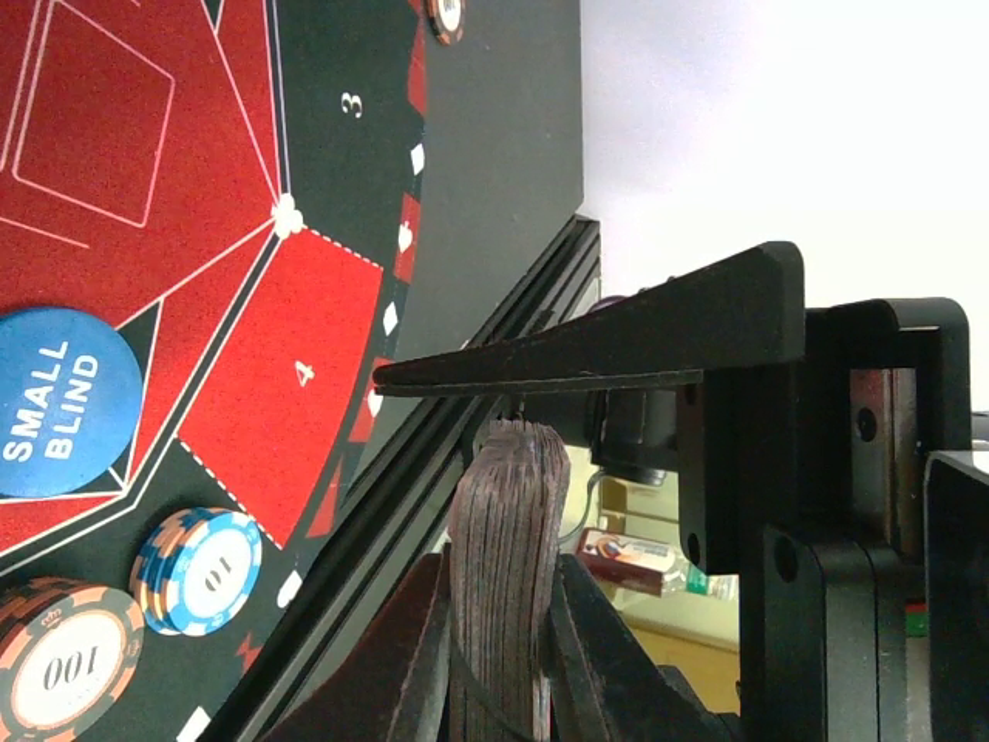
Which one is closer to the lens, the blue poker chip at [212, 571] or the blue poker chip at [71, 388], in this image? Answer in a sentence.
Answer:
The blue poker chip at [71, 388] is closer to the camera.
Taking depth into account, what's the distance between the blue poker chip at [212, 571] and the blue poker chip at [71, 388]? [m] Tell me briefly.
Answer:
0.075 m or so.
